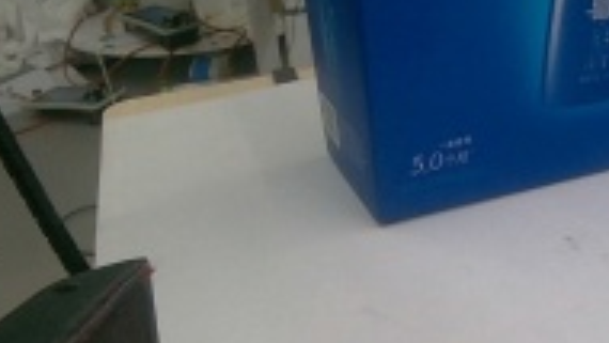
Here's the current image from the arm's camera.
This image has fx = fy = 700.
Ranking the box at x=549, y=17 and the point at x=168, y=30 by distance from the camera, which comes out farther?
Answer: the point at x=168, y=30
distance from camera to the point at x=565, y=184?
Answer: approx. 38.9 cm
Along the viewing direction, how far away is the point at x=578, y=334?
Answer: approx. 28.2 cm
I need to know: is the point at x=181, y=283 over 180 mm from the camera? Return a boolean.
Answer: true
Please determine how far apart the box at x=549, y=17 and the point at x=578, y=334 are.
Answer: approx. 16.5 cm
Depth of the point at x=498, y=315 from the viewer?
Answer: approx. 30.3 cm
